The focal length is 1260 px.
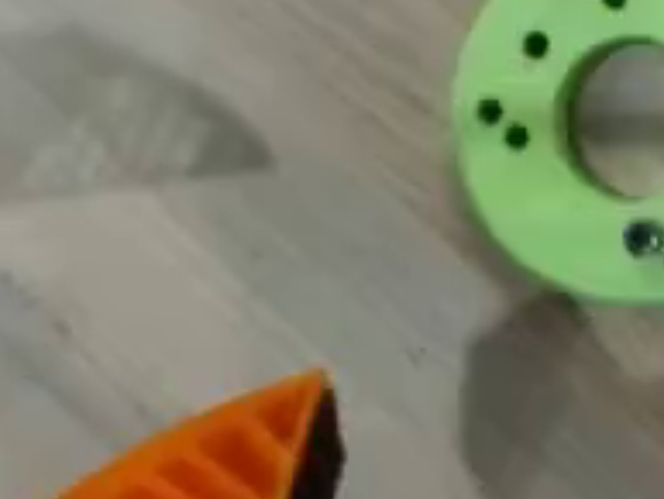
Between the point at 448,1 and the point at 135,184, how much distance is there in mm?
99

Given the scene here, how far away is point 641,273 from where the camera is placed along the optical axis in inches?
11.52

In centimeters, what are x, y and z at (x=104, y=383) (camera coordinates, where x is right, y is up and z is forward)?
(-6.1, -3.8, 36.9)

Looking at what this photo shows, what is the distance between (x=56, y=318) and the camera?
1.225 ft

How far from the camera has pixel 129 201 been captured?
0.363 m

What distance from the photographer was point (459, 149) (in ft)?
1.014

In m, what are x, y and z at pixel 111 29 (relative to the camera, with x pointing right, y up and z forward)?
(-0.056, 0.057, 0.361)

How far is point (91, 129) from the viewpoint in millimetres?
365

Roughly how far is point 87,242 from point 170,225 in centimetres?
2.5

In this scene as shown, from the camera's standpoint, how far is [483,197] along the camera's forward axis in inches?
12.06

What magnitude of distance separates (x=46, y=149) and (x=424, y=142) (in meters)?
0.106

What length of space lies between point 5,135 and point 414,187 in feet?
0.382

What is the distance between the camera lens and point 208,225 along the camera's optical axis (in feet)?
1.163

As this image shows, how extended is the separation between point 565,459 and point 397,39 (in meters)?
0.117

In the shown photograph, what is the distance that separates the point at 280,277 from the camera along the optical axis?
13.70 inches

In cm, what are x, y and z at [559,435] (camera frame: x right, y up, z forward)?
(5.8, -4.8, 32.2)

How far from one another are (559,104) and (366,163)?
0.058m

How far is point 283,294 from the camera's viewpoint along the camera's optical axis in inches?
13.70
